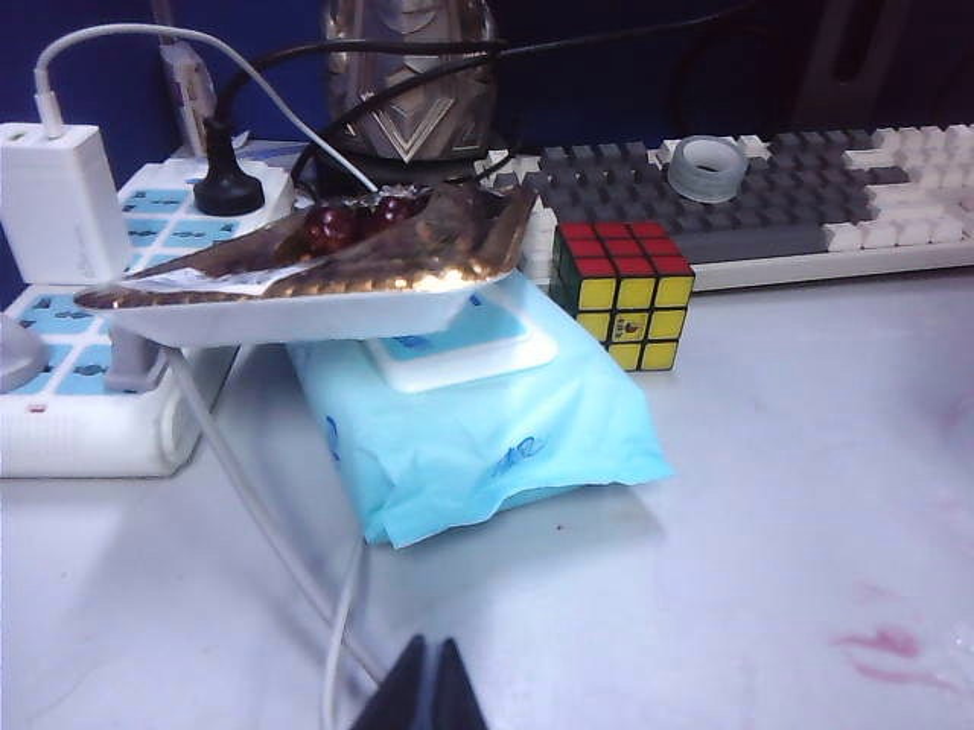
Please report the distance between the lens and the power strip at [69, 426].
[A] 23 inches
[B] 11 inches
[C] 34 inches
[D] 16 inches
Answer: B
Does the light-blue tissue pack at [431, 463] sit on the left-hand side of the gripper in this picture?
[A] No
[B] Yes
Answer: B
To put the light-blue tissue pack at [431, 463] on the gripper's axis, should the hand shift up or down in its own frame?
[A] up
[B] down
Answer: B
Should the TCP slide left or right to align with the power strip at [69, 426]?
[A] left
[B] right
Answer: A
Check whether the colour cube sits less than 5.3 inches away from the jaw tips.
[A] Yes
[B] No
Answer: B
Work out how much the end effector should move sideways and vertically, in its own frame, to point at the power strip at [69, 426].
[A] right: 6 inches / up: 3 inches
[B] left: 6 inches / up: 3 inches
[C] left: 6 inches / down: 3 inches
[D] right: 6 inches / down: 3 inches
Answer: C
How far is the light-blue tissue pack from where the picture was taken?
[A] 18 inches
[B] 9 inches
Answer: B
